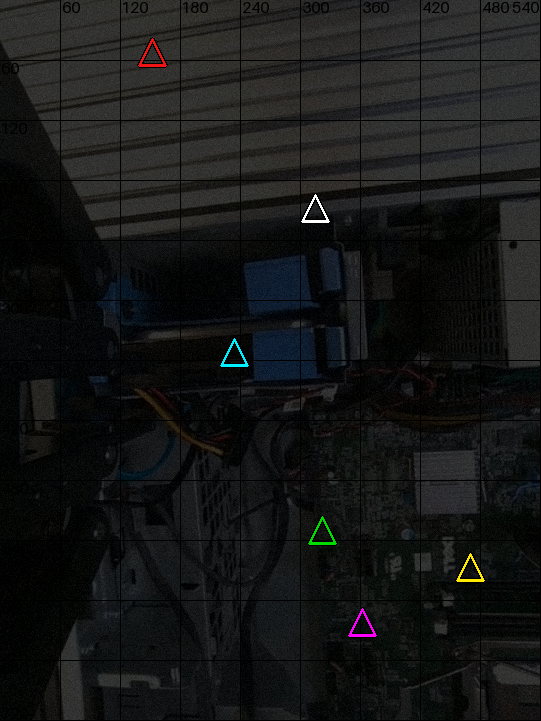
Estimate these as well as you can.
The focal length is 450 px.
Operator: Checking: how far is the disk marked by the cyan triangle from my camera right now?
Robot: 0.195 meters.
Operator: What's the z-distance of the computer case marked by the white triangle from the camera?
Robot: 0.170 meters.
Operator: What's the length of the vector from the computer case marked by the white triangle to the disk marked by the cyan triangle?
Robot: 0.068 meters.
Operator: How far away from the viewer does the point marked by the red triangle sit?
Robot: 0.353 meters.
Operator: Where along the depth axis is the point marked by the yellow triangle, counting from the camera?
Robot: 0.312 meters.
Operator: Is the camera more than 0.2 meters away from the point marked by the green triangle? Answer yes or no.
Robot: Yes.
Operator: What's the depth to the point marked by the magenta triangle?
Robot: 0.325 meters.
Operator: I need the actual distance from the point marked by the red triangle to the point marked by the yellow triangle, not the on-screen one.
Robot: 0.460 meters.
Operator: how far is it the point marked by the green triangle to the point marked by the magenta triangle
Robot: 0.075 meters.
